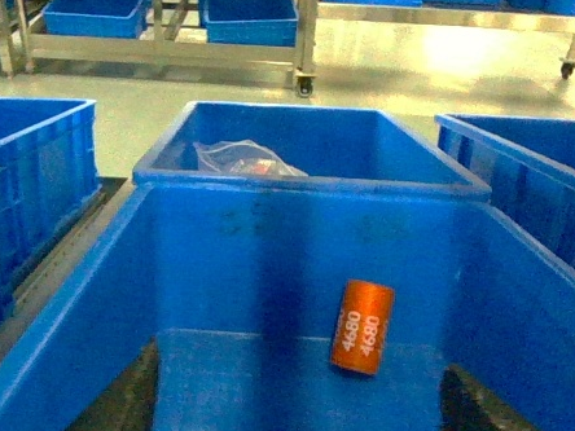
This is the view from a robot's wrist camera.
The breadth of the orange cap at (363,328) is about 4.2 centimetres.
